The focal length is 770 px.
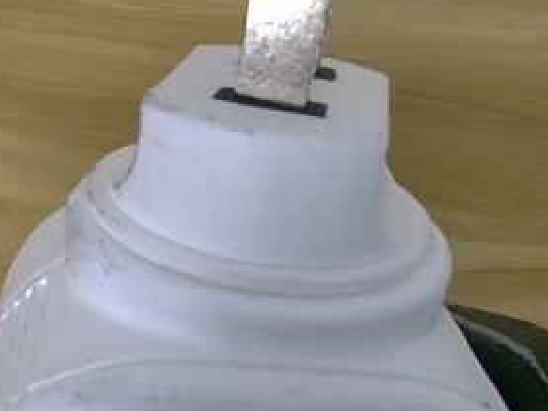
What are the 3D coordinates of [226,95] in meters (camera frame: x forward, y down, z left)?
(0.072, -0.010, 0.004)

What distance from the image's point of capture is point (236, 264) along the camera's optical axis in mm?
65

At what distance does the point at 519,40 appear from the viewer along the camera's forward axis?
139mm

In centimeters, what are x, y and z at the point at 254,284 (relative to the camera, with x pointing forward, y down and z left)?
(6.5, 0.7, 0.2)

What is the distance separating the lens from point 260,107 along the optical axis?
0.071 metres

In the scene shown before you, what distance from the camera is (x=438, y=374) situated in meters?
0.070

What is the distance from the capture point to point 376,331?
0.225ft

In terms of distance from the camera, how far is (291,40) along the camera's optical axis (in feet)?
0.232

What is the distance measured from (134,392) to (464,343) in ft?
0.114

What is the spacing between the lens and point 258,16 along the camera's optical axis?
0.071m

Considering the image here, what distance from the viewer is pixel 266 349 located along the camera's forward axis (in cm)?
6.4

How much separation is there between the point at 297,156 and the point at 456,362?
2.5 cm

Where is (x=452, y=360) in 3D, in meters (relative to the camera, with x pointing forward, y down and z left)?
(0.073, 0.014, -0.016)

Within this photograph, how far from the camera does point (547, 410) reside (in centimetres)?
7.7

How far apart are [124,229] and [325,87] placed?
0.085 ft

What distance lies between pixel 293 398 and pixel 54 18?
93 millimetres
